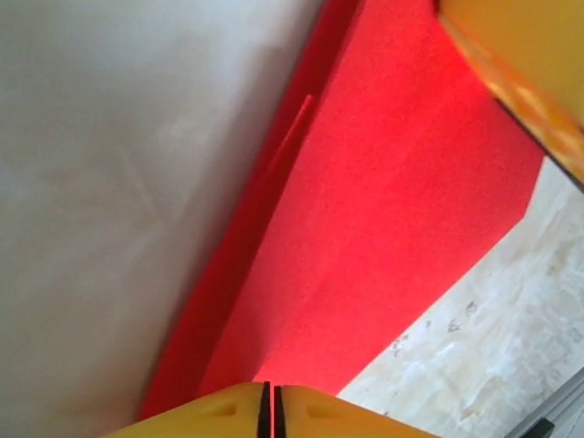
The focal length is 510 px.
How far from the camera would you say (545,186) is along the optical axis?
19.1 cm

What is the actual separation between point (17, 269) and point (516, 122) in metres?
0.114

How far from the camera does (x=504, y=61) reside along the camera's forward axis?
0.088m

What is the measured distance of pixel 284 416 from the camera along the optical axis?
0.249 feet

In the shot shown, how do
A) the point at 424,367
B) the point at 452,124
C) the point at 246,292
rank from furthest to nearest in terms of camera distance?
the point at 424,367, the point at 452,124, the point at 246,292

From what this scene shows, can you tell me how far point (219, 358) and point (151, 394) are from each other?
14 mm

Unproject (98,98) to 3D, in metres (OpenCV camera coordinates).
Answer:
(-0.024, -0.015, 0.062)

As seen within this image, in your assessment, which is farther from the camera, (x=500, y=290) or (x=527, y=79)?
(x=500, y=290)

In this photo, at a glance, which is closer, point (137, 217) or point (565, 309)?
point (137, 217)

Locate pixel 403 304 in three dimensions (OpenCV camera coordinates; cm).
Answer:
(3.0, 2.3, 13.9)

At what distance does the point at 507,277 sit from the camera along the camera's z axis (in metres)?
0.204

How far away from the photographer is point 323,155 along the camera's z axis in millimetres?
94

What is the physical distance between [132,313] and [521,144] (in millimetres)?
112

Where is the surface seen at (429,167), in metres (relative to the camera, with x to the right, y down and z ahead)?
(0.032, -0.012, 0.119)

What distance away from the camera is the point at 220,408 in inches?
3.12

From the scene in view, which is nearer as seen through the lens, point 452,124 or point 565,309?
point 452,124

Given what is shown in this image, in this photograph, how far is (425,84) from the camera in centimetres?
10.5

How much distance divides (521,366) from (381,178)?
23.4 cm

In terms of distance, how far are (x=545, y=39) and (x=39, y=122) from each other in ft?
0.251

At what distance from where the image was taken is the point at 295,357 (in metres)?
0.114

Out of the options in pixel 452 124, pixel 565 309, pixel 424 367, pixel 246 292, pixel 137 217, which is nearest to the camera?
pixel 137 217

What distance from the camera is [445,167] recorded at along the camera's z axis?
0.123m

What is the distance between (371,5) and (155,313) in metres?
0.063
